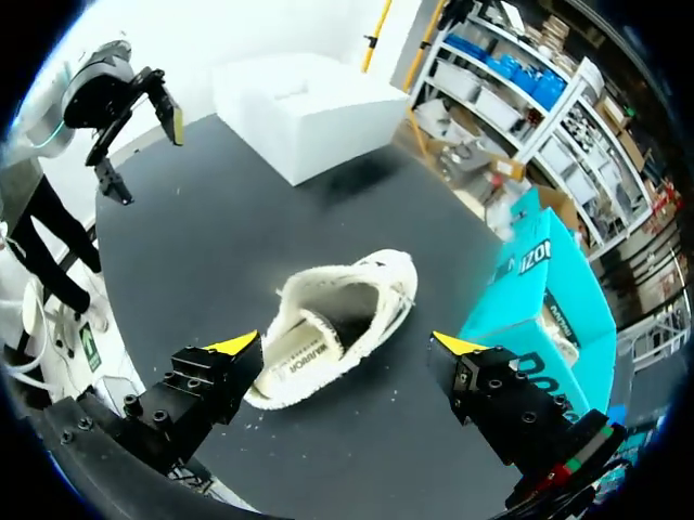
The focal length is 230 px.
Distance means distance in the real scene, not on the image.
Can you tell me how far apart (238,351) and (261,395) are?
6.24 inches

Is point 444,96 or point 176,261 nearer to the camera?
point 176,261

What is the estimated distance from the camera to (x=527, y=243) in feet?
1.013

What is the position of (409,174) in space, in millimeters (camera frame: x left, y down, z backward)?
(-134, -181, -470)

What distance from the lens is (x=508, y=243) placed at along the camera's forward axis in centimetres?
40.6

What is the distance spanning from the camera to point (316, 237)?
1.124 ft

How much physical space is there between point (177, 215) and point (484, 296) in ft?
1.773

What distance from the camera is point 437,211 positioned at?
434 millimetres

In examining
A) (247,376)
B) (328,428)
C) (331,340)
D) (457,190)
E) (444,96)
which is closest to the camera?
(247,376)

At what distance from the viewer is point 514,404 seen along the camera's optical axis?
1.75 inches

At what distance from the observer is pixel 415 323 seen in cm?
31.1

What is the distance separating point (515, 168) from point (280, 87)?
1704 mm

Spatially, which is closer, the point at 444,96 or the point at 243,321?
the point at 243,321

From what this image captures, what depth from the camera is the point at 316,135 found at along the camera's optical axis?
32.0cm

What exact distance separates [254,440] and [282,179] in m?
0.408

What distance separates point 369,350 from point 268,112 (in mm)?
366

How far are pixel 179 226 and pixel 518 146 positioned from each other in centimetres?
221.7

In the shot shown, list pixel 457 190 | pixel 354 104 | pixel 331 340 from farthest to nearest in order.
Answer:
pixel 457 190
pixel 354 104
pixel 331 340

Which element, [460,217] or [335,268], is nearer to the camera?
[335,268]

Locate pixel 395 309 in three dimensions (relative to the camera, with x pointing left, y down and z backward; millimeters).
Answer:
(-51, 57, -243)

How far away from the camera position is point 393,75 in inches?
63.36

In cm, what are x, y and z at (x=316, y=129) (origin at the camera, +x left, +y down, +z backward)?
(4.9, -19.3, -30.7)

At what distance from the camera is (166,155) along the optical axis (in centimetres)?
35.9
